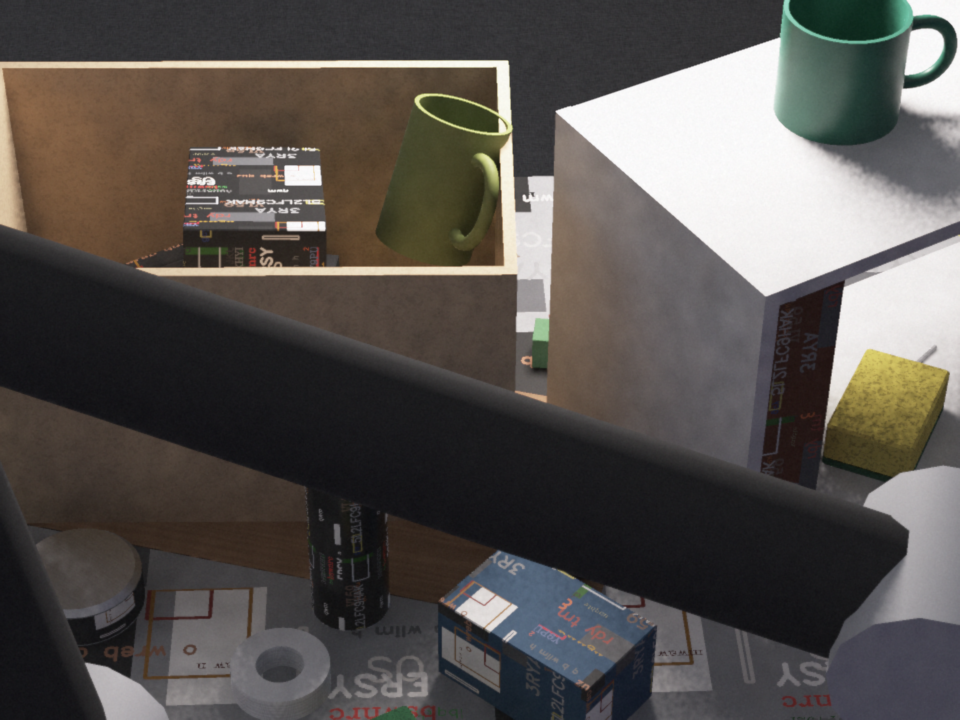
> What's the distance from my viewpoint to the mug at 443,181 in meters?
1.53 m from the camera.
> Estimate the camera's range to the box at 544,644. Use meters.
Around 1.39 m.
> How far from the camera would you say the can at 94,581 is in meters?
Approximately 1.48 m.
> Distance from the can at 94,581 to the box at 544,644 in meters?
That's roughly 0.31 m.
